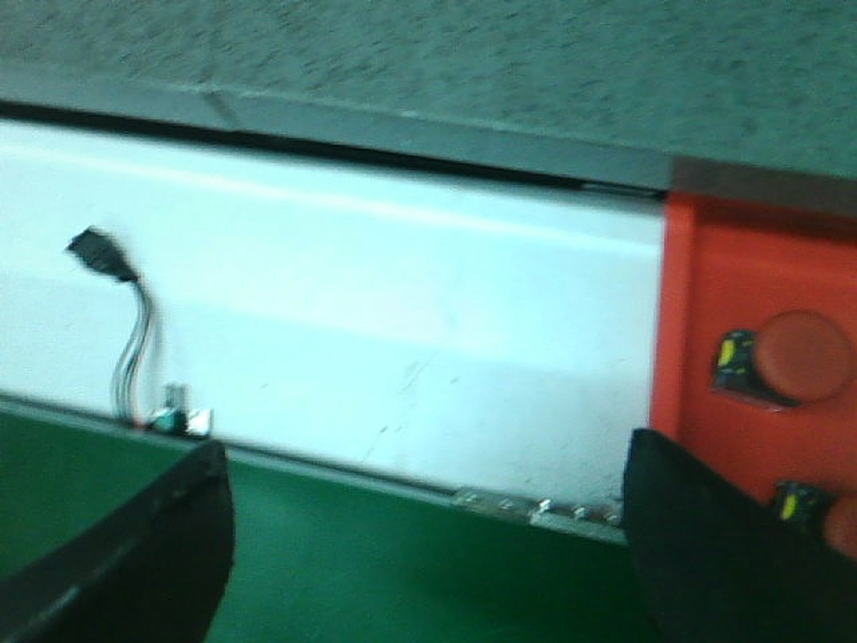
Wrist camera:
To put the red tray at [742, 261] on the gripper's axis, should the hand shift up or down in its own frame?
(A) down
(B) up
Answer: (A)
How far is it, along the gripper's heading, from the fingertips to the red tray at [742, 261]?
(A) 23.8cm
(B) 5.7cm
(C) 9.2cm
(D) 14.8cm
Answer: (A)
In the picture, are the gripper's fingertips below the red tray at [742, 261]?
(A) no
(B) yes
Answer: (B)
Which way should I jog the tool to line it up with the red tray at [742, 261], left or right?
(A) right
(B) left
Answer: (A)
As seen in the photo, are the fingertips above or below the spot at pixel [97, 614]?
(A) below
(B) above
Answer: (B)
